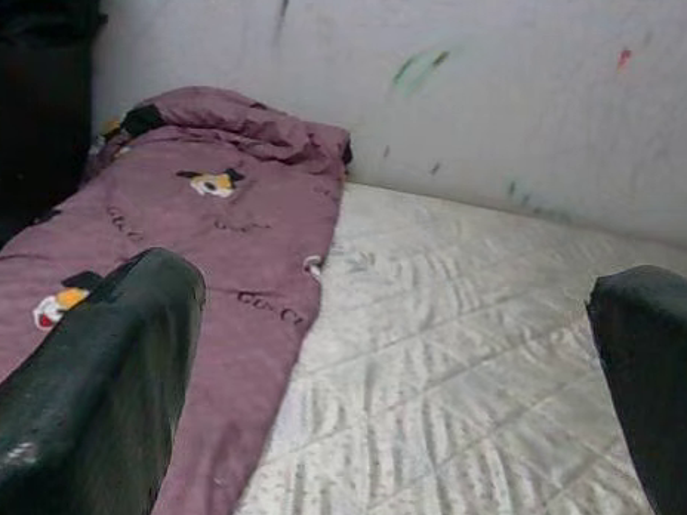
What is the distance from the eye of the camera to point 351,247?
1.04 m

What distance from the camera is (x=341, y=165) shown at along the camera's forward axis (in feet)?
4.07

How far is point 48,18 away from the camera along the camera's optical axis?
93.2cm

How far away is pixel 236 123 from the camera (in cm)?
123.8

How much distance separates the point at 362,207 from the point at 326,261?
0.27m

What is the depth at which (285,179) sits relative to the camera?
1.17 m

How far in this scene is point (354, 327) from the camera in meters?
0.82

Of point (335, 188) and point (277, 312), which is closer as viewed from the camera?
point (277, 312)

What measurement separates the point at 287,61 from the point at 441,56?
320 millimetres

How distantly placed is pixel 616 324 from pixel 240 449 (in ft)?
1.69

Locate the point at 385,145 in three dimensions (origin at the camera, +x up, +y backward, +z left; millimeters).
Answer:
(245, -1333, -93)

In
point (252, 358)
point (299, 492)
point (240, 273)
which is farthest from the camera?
point (240, 273)

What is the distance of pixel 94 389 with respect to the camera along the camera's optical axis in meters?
0.06

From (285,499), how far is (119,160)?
798 mm

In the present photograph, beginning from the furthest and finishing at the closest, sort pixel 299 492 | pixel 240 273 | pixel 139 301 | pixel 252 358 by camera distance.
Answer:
pixel 240 273 → pixel 252 358 → pixel 299 492 → pixel 139 301

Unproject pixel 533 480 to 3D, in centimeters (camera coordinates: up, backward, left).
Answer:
(-23.1, -62.5, -19.7)

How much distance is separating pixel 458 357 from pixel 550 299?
0.29m

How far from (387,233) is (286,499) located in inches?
25.58

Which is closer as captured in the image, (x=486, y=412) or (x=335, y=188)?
(x=486, y=412)

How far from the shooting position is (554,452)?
67.0 cm

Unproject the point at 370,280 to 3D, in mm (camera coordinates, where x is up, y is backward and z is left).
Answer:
(-36, -951, -43)

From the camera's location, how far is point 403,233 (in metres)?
1.14

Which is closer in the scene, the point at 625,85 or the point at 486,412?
the point at 486,412
